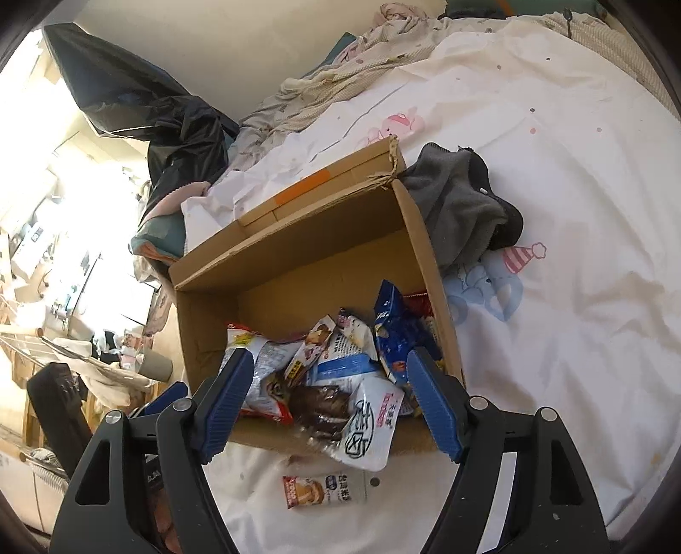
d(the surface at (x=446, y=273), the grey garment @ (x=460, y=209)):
7.4 cm
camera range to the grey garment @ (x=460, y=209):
22.8 cm
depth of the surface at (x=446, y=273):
26.9 cm
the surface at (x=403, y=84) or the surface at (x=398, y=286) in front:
The surface at (x=398, y=286)
